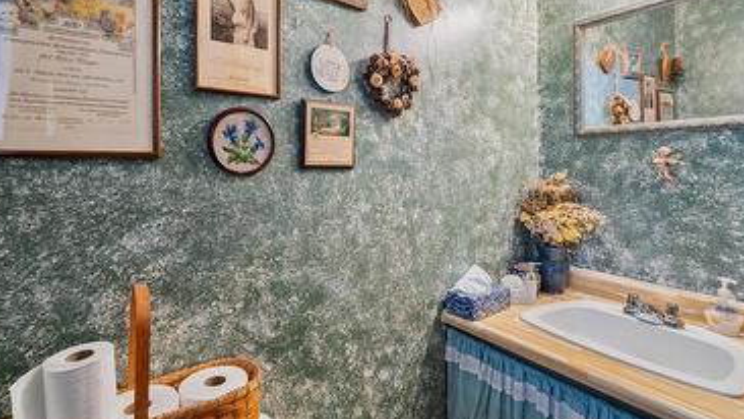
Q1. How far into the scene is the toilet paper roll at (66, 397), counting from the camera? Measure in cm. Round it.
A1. 51 cm or so.

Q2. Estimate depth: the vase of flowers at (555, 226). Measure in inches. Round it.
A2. Around 43 in.

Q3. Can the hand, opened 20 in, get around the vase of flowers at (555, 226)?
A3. yes

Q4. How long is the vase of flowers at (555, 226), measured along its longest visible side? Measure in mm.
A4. close to 292 mm

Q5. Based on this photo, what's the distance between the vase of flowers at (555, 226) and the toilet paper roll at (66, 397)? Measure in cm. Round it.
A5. Somewhere around 100 cm.

